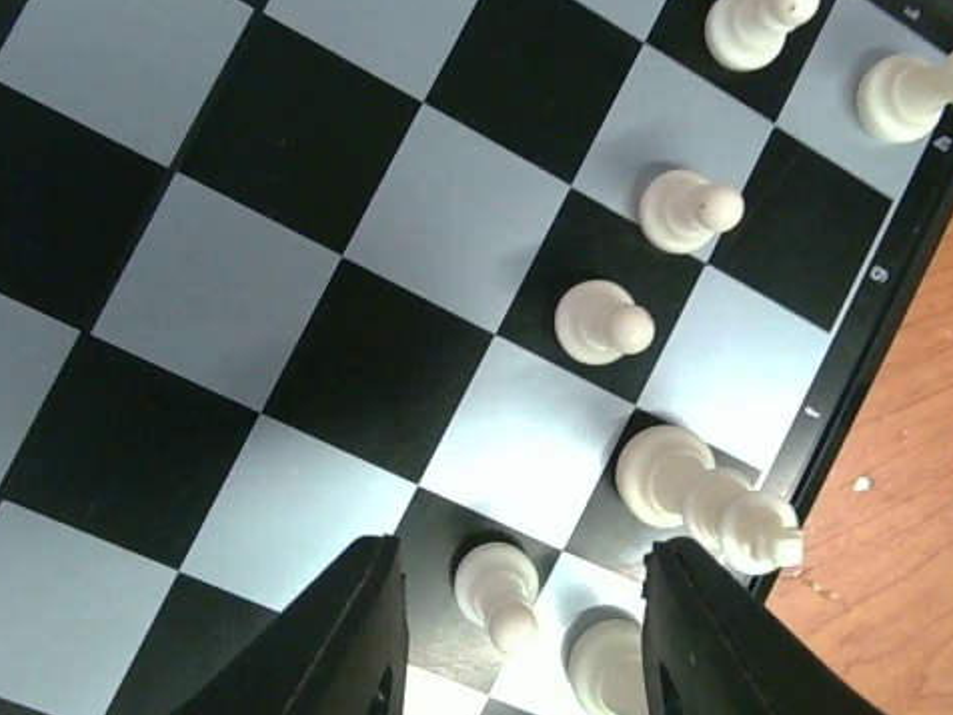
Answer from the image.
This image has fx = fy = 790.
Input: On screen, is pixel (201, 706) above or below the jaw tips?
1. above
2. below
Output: 2
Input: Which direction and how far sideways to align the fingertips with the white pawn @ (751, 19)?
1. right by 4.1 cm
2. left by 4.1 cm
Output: 1
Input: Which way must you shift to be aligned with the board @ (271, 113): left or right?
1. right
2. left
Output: 2
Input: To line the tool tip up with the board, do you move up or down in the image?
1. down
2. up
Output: 2
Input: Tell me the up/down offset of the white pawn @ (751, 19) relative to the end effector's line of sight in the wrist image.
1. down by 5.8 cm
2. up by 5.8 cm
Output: 2
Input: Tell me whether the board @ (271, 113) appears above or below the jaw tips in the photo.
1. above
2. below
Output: 1
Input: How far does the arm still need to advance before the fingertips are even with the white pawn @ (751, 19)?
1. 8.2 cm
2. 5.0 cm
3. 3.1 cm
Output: 1
